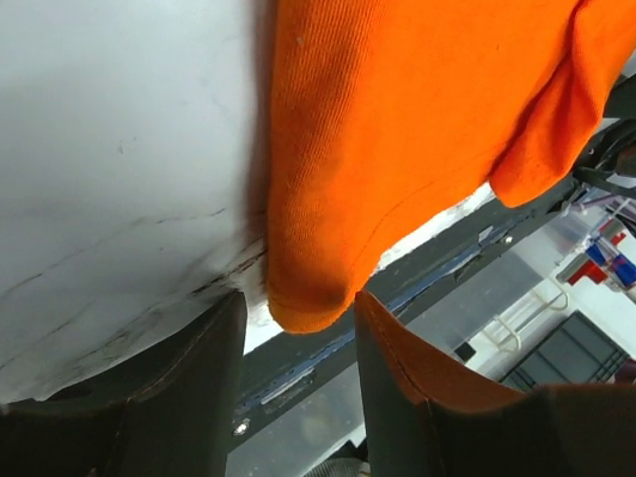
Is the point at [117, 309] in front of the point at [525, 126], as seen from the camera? Yes
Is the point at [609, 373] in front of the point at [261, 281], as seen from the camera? No
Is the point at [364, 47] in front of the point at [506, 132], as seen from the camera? Yes
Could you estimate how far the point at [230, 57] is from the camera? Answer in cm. 8.3
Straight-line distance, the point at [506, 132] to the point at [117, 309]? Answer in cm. 15.0
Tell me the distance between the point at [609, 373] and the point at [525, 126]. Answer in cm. 289.8
